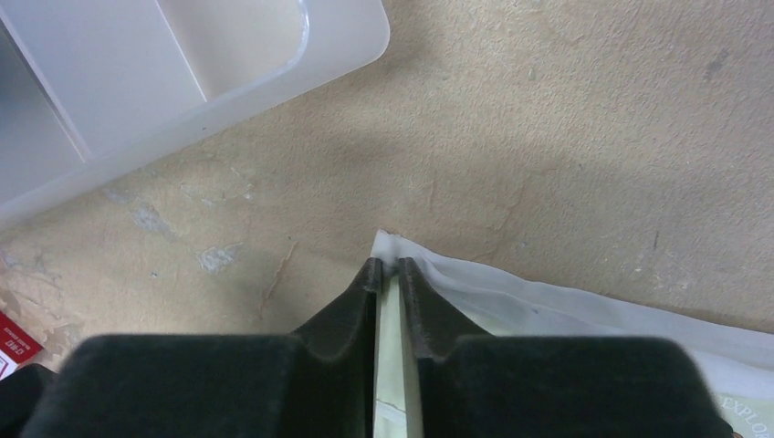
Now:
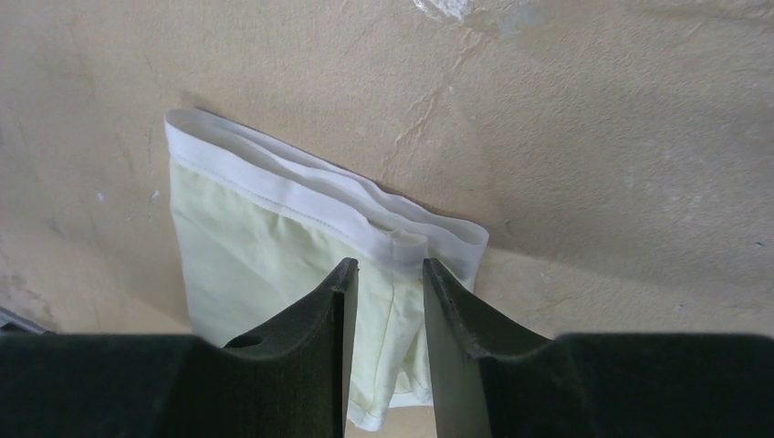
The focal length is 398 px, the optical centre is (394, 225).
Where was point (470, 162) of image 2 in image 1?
out of view
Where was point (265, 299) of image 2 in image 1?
out of view
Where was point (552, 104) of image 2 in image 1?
out of view
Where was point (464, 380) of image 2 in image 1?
on the gripper
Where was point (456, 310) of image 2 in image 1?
on the gripper
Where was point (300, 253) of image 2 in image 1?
out of view
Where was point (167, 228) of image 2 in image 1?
hidden
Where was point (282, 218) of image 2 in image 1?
out of view
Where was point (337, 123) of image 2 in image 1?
out of view
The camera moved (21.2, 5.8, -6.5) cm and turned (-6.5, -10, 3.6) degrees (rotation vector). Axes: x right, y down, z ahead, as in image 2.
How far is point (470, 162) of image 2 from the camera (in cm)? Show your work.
In image 1: out of view, so can't triangulate
Depth ≈ 14.1 cm
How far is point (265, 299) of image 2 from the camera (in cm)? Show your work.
In image 1: out of view, so can't triangulate
Depth ≈ 23.0 cm
